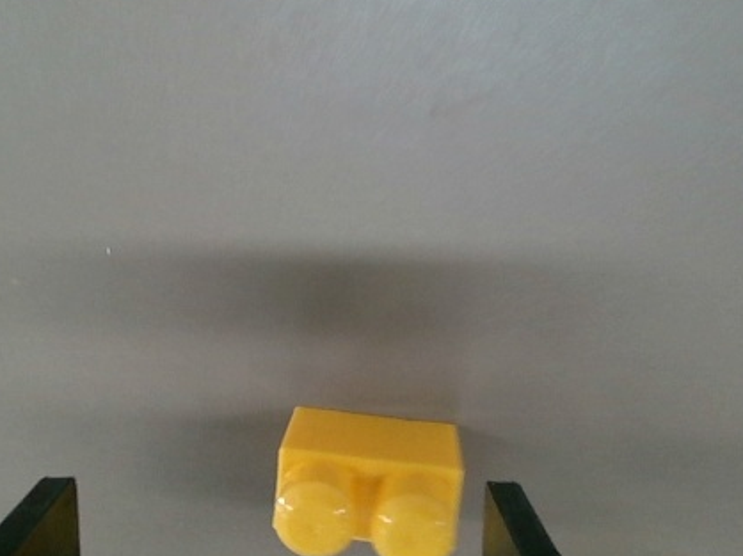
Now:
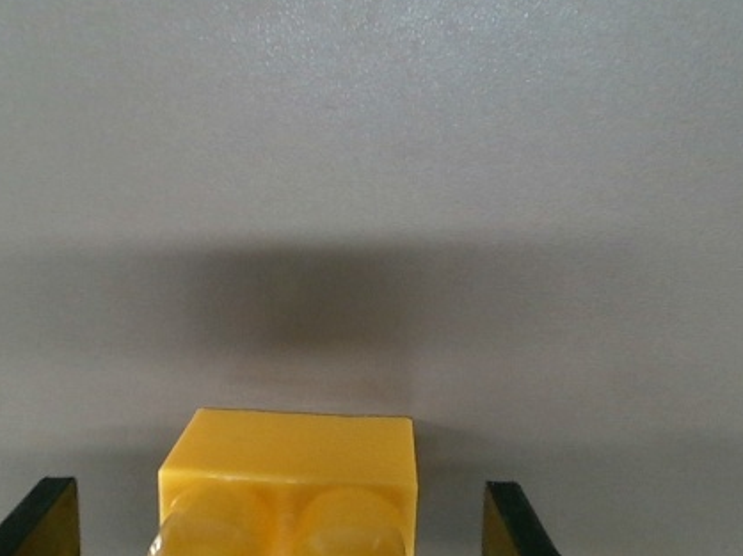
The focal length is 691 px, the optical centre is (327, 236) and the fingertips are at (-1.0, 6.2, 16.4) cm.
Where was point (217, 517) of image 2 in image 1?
[321, 485]
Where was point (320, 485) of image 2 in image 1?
[391, 466]
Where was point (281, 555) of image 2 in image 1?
[365, 514]
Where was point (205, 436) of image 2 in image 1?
[306, 426]
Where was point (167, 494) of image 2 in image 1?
[284, 466]
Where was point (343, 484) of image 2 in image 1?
[408, 465]
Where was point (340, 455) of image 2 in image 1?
[404, 446]
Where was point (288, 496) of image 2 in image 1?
[369, 472]
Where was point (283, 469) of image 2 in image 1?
[364, 453]
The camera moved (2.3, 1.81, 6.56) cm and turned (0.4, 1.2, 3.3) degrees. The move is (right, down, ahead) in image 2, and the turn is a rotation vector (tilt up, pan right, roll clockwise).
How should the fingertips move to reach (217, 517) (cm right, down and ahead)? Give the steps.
Same point in image 1: (321, 485)
Lens distortion: small
Corrected for the turn = (321, 485) rotated by (-0.4, -1.2, -3.3) degrees = (321, 491)
Disparity in x = 321 − 217 = 104 px
Pixels from centre = 321 − 327 = -6 px
Depth = (focal length × move right − pixels from centre × move ahead) ÷ disparity = (691 × 2.3 − (-6) × 6.56) ÷ 104 = (1589.3 − (-39.36)) ÷ 104 = 1628.66 ÷ 104 = 15.7 cm
Right of the camera = (x − centre x) × depth ÷ focal length = (217 − 327) × 15.7 ÷ 691 = -2.5 cm
Down from the camera = (y − centre y) × depth ÷ focal length = (517 − 236) × 15.7 ÷ 691 = 6.4 cm
From the fingertips = (right, down, depth) − fingertips = (-2.5, 6.4, 15.7) − (-1.0, 6.2, 16.4) = (-1.5, 0.2, -0.7) cm
Between the fingers? yes
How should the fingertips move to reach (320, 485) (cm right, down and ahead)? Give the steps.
Same point in image 1: (391, 466)
Lens distortion: small
Corrected for the turn = (391, 466) rotated by (-0.4, -1.2, -3.3) degrees = (390, 467)
Disparity in x = 390 − 320 = 70 px
Pixels from centre = 390 − 327 = 63 px
Depth = (focal length × move right − pixels from centre × move ahead) ÷ disparity = (691 × 2.3 − 63 × 6.56) ÷ 70 = (1589.3 − 413.28) ÷ 70 = 1176.02 ÷ 70 = 16.8 cm
Right of the camera = (x − centre x) × depth ÷ focal length = (320 − 327) × 16.8 ÷ 691 = -0.2 cm
Down from the camera = (y − centre y) × depth ÷ focal length = (485 − 236) × 16.8 ÷ 691 = 6.1 cm
From the fingertips = (right, down, depth) − fingertips = (-0.2, 6.1, 16.8) − (-1.0, 6.2, 16.4) = (0.8, -0.1, 0.4) cm
Between the fingers? yes
